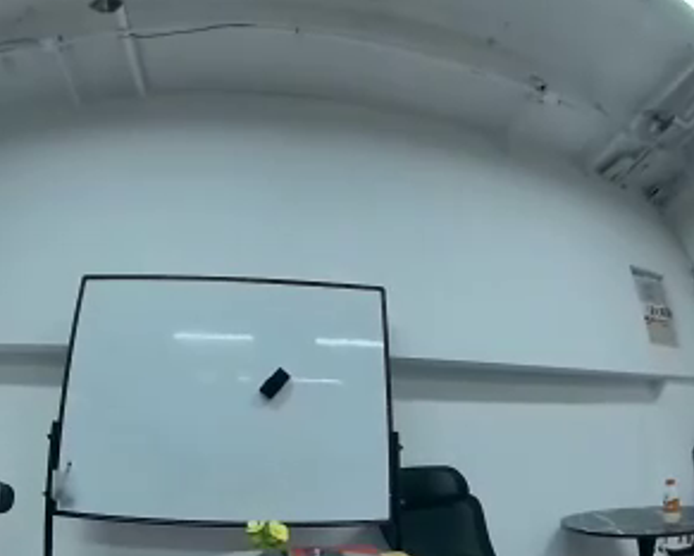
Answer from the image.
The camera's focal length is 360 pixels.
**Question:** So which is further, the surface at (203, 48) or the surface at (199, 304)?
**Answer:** the surface at (203, 48)

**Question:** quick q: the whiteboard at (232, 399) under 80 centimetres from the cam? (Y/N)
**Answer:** N

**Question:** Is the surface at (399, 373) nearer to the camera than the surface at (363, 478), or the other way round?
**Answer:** the surface at (363, 478)

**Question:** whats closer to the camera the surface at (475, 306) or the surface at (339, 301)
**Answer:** the surface at (339, 301)

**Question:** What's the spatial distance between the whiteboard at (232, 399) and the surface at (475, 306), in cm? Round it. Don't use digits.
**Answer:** one hundred twenty-two centimetres

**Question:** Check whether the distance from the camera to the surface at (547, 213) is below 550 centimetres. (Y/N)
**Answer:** Y

